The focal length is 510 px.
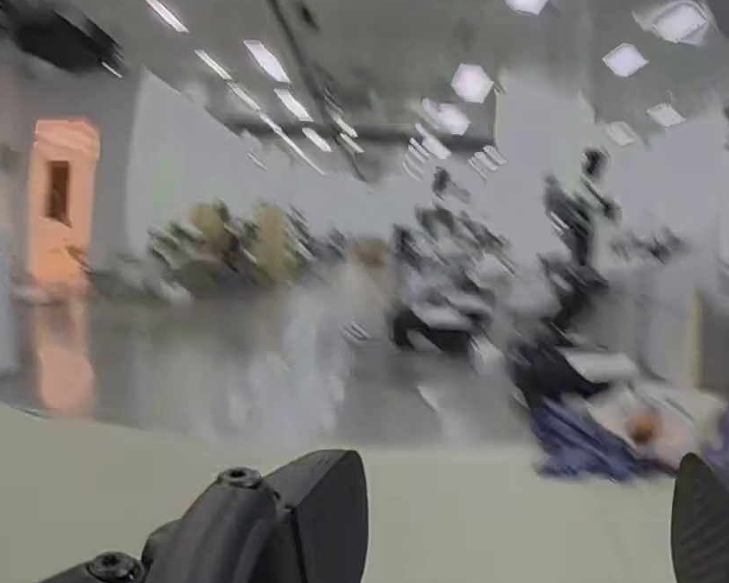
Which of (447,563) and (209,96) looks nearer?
(447,563)

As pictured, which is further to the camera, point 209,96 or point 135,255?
point 209,96

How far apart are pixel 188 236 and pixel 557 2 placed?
6020mm

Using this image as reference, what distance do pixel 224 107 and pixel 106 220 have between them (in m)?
2.562

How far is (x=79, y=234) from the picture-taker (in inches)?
256.47

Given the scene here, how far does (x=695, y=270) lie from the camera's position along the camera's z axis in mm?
2608

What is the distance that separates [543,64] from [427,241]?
3.397 metres

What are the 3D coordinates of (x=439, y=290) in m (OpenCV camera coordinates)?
(0.747, -0.011, 5.041)

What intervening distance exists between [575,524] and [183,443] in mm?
860

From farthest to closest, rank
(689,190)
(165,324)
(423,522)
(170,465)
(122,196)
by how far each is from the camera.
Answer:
(122,196) > (165,324) > (689,190) > (170,465) > (423,522)

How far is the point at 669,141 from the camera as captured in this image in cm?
291.1

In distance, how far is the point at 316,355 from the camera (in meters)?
4.330

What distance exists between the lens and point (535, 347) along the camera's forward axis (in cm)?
278.9

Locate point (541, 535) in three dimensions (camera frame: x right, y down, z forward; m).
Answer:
(0.275, 0.427, 0.770)

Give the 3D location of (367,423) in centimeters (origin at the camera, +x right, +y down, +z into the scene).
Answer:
(-0.5, 71.7, 274.2)

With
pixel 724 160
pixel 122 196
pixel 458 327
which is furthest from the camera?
pixel 122 196

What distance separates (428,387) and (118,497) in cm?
277.1

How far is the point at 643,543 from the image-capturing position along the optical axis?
693 mm

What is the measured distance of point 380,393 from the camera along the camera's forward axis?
10.903 feet

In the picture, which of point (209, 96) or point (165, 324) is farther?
point (209, 96)

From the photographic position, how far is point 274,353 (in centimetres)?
429.4

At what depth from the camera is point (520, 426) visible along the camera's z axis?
2.646 metres

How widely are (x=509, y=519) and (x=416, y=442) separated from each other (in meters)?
1.683
